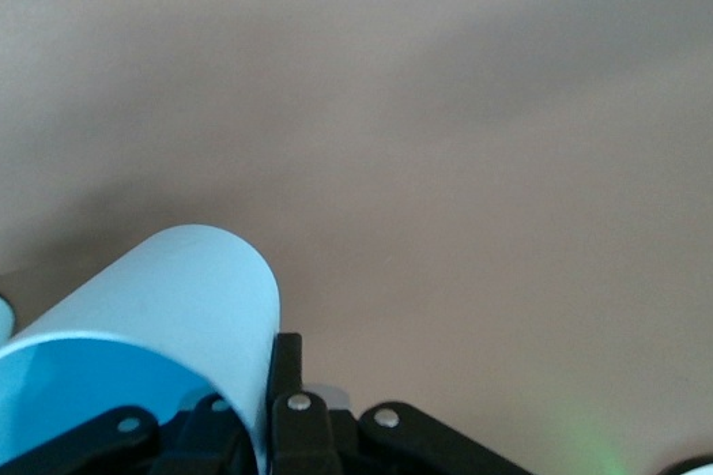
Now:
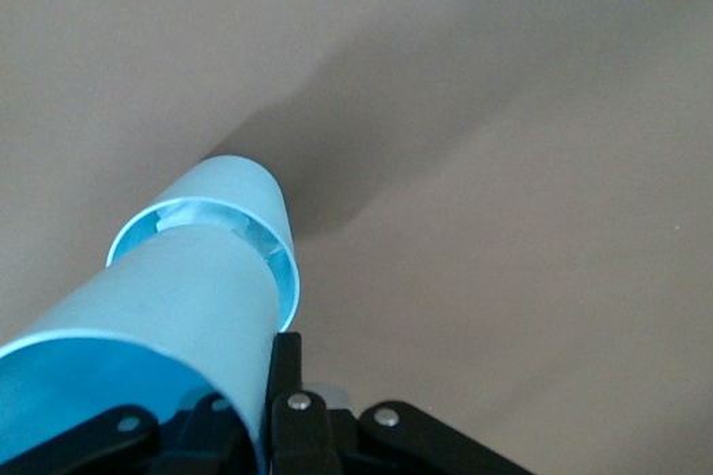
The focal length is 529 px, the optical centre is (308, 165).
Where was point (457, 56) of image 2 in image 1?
hidden
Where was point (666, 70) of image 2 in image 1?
hidden
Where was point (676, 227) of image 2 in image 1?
hidden
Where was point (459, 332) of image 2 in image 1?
hidden
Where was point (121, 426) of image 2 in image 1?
on the gripper
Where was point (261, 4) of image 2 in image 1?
[21, 217]
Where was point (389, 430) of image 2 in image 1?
on the gripper
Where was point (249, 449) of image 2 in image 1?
on the gripper
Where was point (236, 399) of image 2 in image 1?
on the gripper
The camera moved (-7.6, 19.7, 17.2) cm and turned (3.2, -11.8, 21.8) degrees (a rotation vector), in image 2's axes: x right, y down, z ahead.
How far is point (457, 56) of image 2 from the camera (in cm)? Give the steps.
Same point in image 1: hidden, so can't triangulate
Estimated depth ~ 25.4 cm
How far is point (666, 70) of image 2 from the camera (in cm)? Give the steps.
Same point in image 1: hidden, so can't triangulate
Estimated depth ~ 25.6 cm
